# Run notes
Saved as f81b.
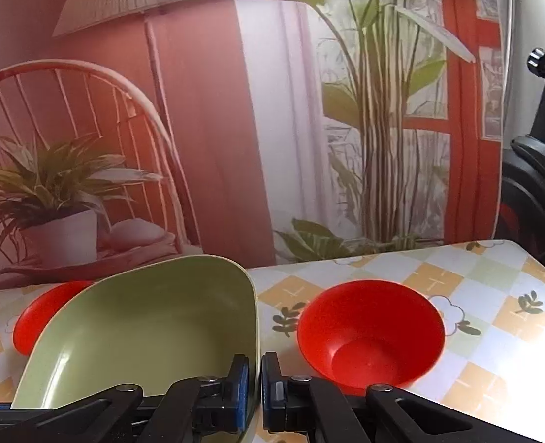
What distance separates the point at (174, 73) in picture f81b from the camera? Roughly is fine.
About 43 cm.

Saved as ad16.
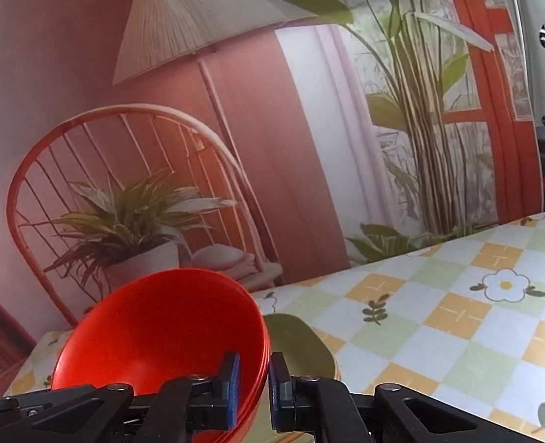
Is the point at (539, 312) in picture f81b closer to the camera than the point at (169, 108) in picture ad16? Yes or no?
Yes.

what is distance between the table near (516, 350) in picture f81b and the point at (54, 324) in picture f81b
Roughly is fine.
About 38 cm.

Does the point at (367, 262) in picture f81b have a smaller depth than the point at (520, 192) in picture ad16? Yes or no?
Yes.

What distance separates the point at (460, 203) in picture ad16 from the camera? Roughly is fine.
About 58 cm.

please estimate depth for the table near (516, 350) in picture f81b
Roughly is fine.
About 28 cm.

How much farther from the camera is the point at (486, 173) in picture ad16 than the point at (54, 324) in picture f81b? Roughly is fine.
37 cm.

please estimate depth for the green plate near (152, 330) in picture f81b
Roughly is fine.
About 19 cm.

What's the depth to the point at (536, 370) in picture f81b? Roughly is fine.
About 26 cm.

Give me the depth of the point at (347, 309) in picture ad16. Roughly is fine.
About 41 cm.

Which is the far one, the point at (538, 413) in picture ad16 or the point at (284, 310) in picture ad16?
The point at (284, 310) in picture ad16.

